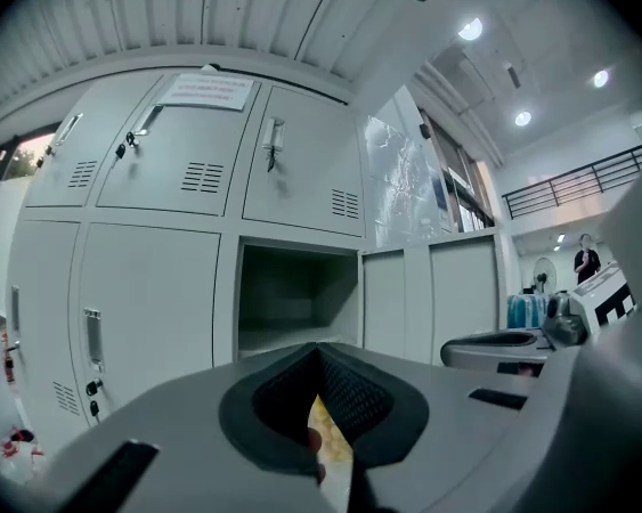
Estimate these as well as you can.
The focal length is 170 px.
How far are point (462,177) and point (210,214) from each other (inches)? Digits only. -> 173
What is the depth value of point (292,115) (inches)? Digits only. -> 14
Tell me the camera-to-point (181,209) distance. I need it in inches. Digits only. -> 9
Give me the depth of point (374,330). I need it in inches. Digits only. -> 13
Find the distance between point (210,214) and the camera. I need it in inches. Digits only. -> 10
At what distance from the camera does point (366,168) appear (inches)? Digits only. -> 17
